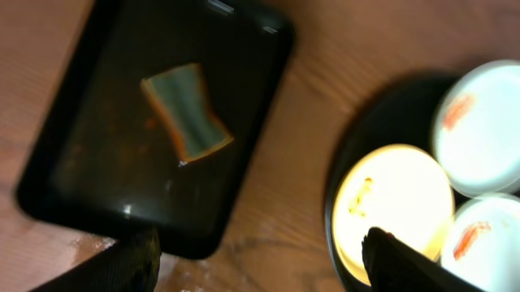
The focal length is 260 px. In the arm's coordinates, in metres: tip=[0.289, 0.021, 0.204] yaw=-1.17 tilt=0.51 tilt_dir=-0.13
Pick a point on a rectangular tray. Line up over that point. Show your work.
Rectangular tray: at (107, 185)
Spot straight below the gripper: (209, 171)
Offset right in the picture ≈ -0.104 m
Offset up in the picture ≈ -0.013 m
Picture right, in the arm's axes = (cos(yaw), sin(yaw)) = (cos(-1.17), sin(-1.17)) = (0.390, -0.921)
Picture up, in the arm's axes = (-sin(yaw), cos(yaw)) = (0.921, 0.390)
Move = offset right × picture right + offset up × picture up = -0.104 × (0.390, -0.921) + (-0.013) × (0.921, 0.390) = (-0.053, 0.091) m
Goal = tip + move = (0.289, 0.021) + (-0.053, 0.091) = (0.236, 0.112) m
Length of the move = √((-0.053)² + 0.091²) = 0.105 m
Lined up before the move (within 0.02 m)? 0.105 ≥ 0.02, so no
